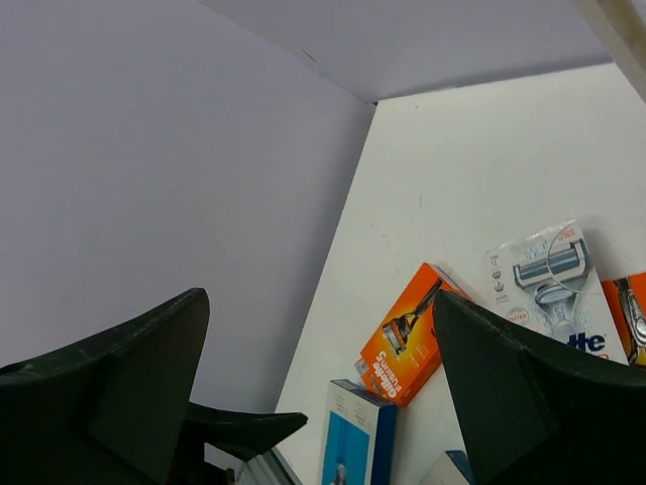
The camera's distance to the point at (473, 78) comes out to 59cm.
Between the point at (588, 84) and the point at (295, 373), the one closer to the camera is the point at (588, 84).
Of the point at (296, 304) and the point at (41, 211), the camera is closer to the point at (41, 211).
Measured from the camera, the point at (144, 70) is 60cm away.
